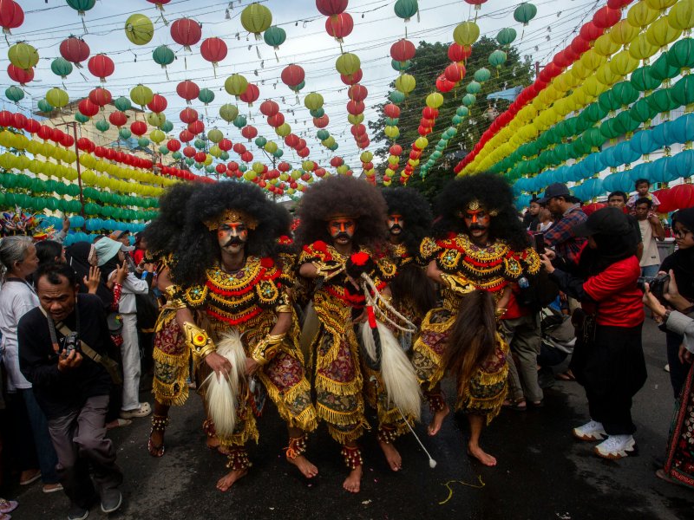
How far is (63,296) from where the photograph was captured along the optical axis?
9.84 ft

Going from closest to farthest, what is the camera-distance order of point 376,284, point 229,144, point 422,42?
point 376,284, point 229,144, point 422,42

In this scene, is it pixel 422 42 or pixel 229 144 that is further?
pixel 422 42

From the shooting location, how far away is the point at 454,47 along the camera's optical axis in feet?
27.9

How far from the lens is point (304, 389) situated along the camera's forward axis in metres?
3.41

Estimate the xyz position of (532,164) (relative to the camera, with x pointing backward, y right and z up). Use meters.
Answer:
(-11.35, 4.57, 2.37)

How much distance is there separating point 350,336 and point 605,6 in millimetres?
7163

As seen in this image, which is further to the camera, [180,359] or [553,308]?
[553,308]

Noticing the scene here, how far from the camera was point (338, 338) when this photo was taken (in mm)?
3554

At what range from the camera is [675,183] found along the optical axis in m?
18.1

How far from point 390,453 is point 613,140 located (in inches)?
366

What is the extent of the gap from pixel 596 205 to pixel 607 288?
219 inches

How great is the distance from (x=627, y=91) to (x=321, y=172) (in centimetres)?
1333

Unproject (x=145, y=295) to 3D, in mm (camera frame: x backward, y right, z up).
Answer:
(-5219, -2354, -420)

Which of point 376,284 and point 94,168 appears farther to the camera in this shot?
point 94,168

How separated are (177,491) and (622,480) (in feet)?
10.6

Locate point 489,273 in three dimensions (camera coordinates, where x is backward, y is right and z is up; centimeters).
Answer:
(-375, 117, -11)

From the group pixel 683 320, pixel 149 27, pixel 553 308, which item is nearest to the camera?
pixel 683 320

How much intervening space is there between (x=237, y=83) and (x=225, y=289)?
6.13m

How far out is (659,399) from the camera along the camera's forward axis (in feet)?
15.1

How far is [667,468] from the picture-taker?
3.19 meters

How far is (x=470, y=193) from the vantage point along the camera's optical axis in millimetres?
3980

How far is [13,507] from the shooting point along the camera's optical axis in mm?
3178
